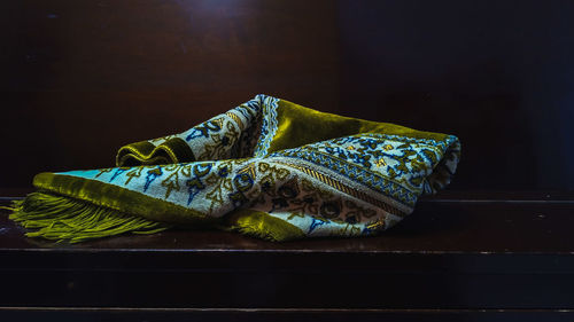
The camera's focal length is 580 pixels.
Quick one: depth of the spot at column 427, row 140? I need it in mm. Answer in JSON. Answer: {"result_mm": 852}
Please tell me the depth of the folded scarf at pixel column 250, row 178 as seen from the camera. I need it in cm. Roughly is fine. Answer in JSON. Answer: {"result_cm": 80}
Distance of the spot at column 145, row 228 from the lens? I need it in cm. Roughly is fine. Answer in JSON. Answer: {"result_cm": 81}
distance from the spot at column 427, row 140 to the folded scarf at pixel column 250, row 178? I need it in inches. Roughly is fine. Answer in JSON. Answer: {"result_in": 10}
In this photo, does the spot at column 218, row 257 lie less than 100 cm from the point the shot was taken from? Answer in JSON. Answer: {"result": true}
